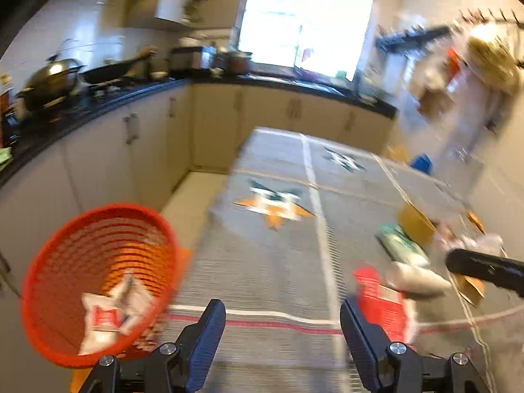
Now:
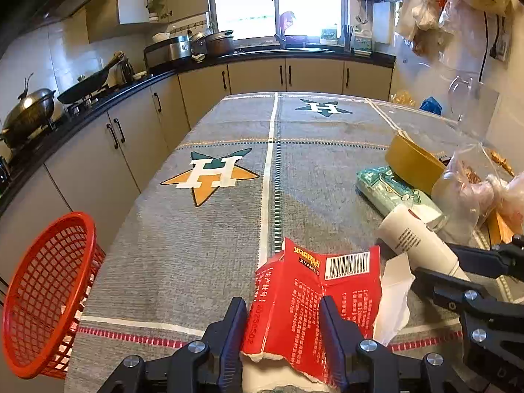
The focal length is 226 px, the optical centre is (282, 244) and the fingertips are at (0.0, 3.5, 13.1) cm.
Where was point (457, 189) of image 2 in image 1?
[441, 246]
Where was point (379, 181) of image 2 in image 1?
[393, 235]
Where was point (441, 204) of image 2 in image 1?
[429, 255]
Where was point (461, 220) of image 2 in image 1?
[440, 266]
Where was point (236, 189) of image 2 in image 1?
[299, 223]
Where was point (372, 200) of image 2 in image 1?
[387, 247]
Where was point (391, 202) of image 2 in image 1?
[401, 251]
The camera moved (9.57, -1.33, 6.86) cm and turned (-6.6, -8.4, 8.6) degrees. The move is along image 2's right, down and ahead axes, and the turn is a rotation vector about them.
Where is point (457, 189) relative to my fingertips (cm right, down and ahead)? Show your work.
Match in image 1: (441, 246)
Lens distortion: too large to triangulate
Depth by eye: about 14.2 cm
Right of the camera: about 14.5 cm
Down from the camera: about -4.5 cm
Offset = (right, down, depth) - fingertips = (14.5, -4.5, 14.2) - (0.0, 3.5, 13.1) = (14.5, -8.0, 1.1) cm
Between the fingers? no
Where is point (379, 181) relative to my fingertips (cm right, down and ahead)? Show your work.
Match in image 1: (393, 235)
Lens distortion: too large to triangulate
Depth by eye: about 17.6 cm
Right of the camera: about 8.3 cm
Down from the camera: about -5.3 cm
Offset = (right, down, depth) - fingertips = (8.3, -5.3, 17.6) - (0.0, 3.5, 13.1) = (8.3, -8.8, 4.5) cm
Between the fingers? no
